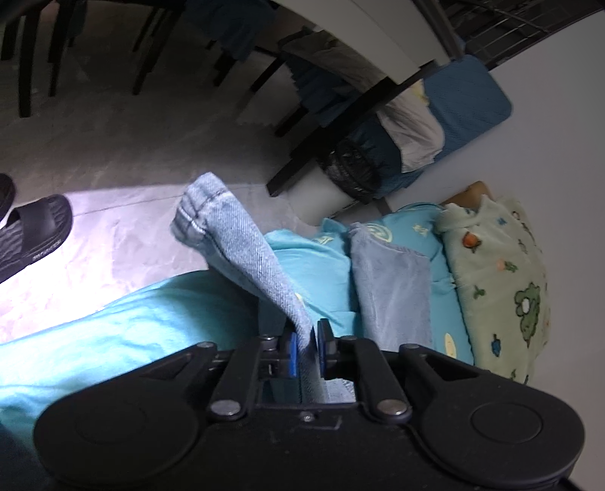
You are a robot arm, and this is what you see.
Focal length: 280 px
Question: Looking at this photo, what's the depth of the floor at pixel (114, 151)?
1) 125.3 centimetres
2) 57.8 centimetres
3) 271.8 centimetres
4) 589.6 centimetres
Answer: 2) 57.8 centimetres

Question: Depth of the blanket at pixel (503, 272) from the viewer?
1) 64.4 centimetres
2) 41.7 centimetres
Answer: 1) 64.4 centimetres

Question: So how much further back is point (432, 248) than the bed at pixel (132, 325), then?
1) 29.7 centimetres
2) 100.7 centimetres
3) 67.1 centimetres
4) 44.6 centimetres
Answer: 4) 44.6 centimetres

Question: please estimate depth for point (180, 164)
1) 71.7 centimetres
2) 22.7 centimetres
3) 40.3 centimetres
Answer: 1) 71.7 centimetres

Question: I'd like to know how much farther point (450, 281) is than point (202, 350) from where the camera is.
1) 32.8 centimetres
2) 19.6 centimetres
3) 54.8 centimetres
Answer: 3) 54.8 centimetres

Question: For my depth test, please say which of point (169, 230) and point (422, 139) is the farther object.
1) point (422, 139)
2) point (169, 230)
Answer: 1) point (422, 139)

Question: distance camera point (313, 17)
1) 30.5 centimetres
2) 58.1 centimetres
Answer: 1) 30.5 centimetres

